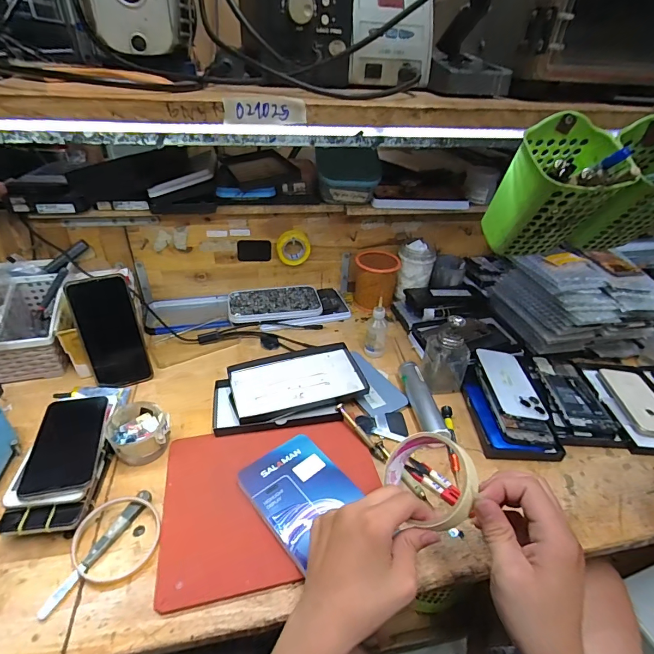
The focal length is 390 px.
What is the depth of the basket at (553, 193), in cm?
40.7
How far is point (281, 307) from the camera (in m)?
0.768
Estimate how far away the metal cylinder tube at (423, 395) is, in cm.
57.9
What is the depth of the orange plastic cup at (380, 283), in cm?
78.6
